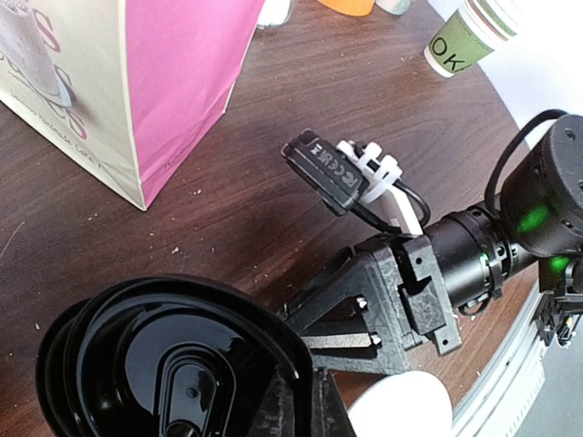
1. I'd like the distance from the camera to the surface at (192,55). Give it in cm. Just the number.
11
2. Report the depth value at the surface at (251,159). Give it in cm. Just the number.
24
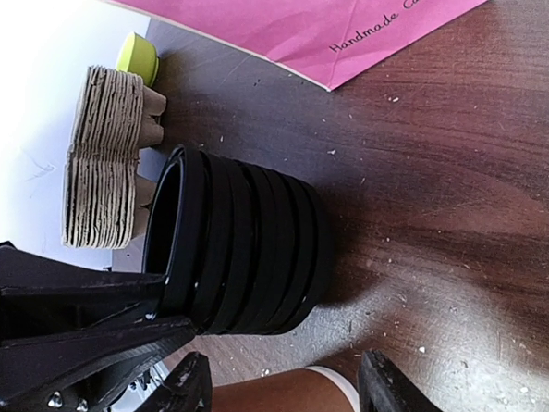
3. I'd like the distance from the camera to the surface at (243,351). Give it in cm. Just the number.
23
4. Report the depth value at the surface at (486,164). Give it in cm. Just the number.
11
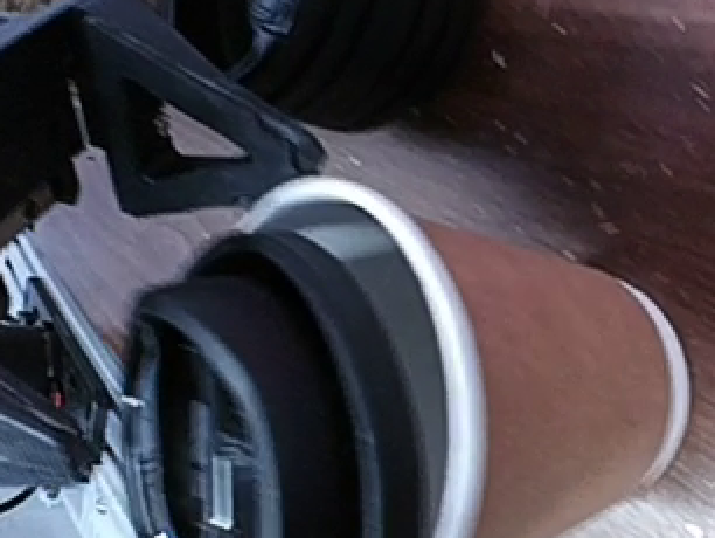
5. I'd like the distance from the camera to the surface at (59,101). Give it in cm. Just the number.
21
6. Report the depth value at the surface at (622,214). Give it in cm. Just the number.
20
